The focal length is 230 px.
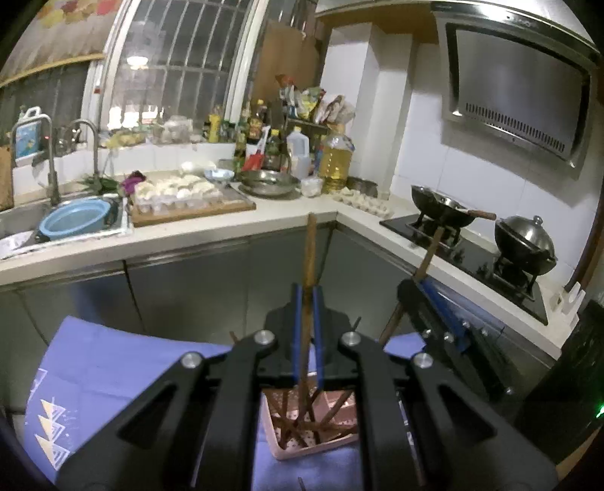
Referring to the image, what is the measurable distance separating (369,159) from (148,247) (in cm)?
113.5

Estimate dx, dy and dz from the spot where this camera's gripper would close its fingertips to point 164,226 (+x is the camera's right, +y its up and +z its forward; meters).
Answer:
(-0.363, 0.070, 0.392)

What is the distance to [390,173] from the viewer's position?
1200 millimetres

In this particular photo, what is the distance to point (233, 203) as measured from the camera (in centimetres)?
70.1

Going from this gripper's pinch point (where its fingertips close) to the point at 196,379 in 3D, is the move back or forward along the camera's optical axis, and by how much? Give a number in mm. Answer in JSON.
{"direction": "back", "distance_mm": 71}

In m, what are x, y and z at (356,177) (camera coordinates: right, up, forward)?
(0.285, 0.351, 1.264)

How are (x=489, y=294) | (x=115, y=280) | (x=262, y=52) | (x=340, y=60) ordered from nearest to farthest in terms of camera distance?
(x=115, y=280)
(x=489, y=294)
(x=262, y=52)
(x=340, y=60)

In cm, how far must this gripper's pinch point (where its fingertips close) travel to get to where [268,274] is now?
69.0

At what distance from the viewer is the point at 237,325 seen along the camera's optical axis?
0.81m

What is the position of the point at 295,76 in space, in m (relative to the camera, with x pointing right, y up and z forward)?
(-0.059, 0.941, 1.108)

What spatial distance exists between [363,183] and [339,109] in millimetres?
416

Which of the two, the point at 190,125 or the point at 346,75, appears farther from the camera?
the point at 346,75

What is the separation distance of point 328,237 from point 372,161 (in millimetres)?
563

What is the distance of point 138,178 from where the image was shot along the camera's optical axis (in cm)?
66.2

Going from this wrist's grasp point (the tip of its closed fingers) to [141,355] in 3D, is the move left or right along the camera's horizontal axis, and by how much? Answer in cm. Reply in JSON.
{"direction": "left", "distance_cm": 29.7}

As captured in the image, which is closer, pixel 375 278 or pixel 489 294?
pixel 489 294

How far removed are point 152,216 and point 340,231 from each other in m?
0.67

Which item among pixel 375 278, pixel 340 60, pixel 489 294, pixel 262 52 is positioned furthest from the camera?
pixel 340 60

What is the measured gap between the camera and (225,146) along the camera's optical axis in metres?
1.00

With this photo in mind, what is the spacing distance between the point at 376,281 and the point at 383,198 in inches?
21.57

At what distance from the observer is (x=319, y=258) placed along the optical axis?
0.97 m

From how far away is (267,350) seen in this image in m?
0.08

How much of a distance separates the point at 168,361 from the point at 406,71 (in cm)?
147.8

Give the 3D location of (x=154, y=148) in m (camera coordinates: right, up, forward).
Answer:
(-0.632, 0.379, 0.773)

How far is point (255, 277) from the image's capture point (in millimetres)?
766

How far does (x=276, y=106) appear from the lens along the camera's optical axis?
39.87 inches
